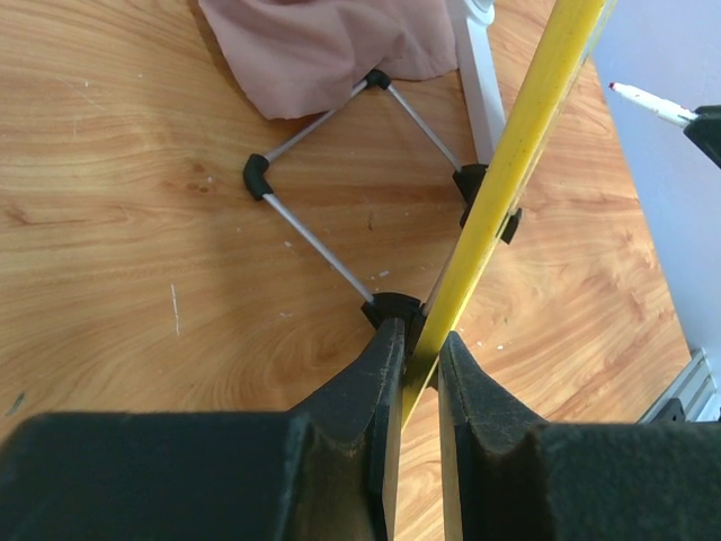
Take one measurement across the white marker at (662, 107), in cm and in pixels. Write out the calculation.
Actual span ~ 4.9 cm
Opposite edges: (612, 82), (691, 121)
Span in pixels = sqrt((691 - 612)**2 + (121 - 82)**2) = 88 px
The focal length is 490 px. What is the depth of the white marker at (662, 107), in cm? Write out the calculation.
Distance from the camera = focal length * actual span / span in pixels = 490 * 4.9 / 88 = 27.3 cm
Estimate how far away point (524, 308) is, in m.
0.426
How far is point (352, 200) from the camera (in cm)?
31.0
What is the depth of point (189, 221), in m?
0.231
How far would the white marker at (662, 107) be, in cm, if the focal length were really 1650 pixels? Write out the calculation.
Distance from the camera = focal length * actual span / span in pixels = 1650 * 4.9 / 88 = 91.9 cm
